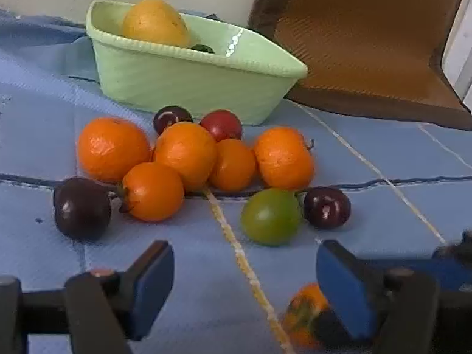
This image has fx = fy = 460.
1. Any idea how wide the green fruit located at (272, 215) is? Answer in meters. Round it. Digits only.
0.03
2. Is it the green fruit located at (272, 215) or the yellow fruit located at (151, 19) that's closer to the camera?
green fruit
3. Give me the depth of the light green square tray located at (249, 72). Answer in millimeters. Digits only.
324
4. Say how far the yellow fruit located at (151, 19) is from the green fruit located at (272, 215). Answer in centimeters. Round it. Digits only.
24
